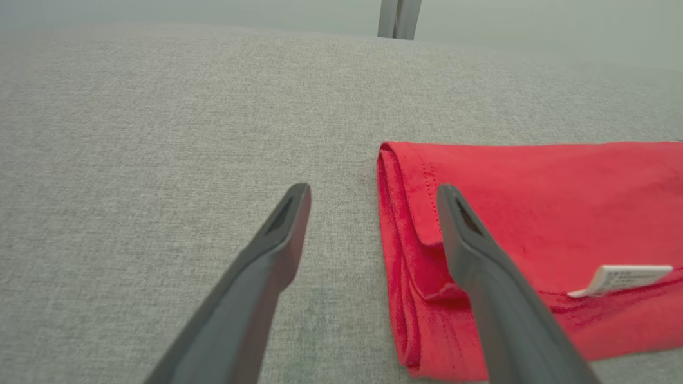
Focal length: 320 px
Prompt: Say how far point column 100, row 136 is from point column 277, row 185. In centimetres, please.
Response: 11.9 centimetres

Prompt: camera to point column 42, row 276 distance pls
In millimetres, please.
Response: 142 millimetres

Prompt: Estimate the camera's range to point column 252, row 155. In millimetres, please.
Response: 194 millimetres

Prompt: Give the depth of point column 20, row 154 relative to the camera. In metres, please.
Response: 0.187 metres

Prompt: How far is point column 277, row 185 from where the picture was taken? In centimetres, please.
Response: 18.0 centimetres

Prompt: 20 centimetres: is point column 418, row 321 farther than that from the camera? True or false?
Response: False

